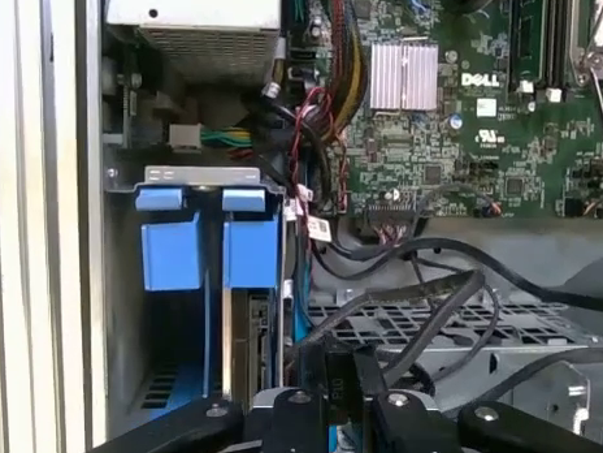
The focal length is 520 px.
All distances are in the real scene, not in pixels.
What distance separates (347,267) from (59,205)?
7.83 inches

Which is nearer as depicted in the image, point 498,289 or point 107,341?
point 107,341

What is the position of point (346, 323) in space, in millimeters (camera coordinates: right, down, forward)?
(28, 60, 324)

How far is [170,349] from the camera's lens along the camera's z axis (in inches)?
12.71

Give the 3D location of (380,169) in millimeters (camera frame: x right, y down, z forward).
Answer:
(52, -38, 342)

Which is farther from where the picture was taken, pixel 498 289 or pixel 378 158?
pixel 498 289

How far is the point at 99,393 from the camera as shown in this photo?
0.192 meters

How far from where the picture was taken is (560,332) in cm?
30.2

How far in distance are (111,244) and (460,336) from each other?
198 millimetres

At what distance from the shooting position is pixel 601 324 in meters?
0.295

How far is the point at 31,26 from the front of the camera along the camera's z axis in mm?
325

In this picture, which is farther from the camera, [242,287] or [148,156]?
[148,156]

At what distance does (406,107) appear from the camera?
0.332m

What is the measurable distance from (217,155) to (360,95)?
3.24 inches

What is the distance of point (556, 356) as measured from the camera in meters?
0.252

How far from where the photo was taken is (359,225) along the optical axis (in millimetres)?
351

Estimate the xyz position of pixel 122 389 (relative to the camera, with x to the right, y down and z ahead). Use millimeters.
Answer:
(-81, 74, 234)

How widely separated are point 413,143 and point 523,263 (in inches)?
4.83

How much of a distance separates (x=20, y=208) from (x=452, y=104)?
294 millimetres

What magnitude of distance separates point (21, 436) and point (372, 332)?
25.0cm

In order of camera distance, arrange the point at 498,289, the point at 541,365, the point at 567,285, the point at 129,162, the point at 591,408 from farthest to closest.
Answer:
the point at 498,289 > the point at 567,285 > the point at 591,408 > the point at 541,365 > the point at 129,162

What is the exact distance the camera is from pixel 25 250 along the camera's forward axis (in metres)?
0.339

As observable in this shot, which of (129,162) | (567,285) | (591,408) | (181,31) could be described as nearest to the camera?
(181,31)
